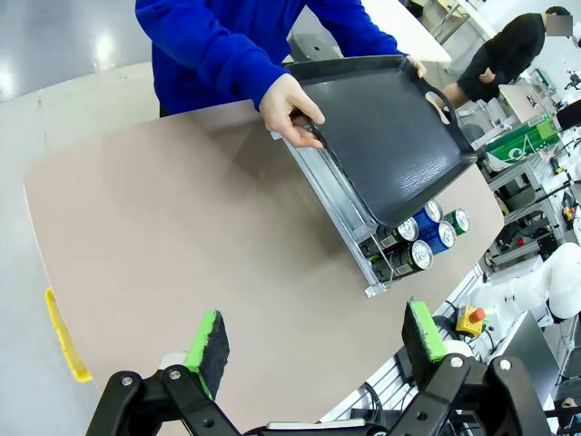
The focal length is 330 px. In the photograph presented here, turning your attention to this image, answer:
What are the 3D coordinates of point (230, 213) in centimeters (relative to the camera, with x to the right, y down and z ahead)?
(-10.1, -1.4, 54.8)

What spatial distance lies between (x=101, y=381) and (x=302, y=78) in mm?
553

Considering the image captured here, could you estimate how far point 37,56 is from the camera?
1.350 m

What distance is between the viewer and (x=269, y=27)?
582 millimetres

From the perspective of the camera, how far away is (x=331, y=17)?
642mm

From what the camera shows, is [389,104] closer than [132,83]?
Yes

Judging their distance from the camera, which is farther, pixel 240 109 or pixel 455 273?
pixel 455 273

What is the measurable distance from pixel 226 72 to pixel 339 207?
339mm

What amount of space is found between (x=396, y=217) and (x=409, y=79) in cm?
38.0

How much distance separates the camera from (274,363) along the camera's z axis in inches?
19.12

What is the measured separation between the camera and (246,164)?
0.597 m

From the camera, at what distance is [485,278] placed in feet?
3.291

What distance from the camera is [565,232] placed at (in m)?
1.689

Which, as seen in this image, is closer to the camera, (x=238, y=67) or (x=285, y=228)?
(x=238, y=67)

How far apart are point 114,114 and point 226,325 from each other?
1450 mm

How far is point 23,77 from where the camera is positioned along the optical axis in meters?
1.270

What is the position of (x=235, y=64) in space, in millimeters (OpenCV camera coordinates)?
(-78, -227, 430)

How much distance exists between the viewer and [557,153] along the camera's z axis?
219.1 cm

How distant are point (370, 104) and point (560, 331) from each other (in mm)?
3740

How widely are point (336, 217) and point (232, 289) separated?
9.83 inches

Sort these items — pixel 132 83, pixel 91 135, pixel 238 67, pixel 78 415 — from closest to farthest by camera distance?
1. pixel 238 67
2. pixel 78 415
3. pixel 91 135
4. pixel 132 83

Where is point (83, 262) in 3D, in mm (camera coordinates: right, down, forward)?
(-304, 60, 416)

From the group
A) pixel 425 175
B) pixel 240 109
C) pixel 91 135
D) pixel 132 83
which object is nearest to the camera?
pixel 425 175
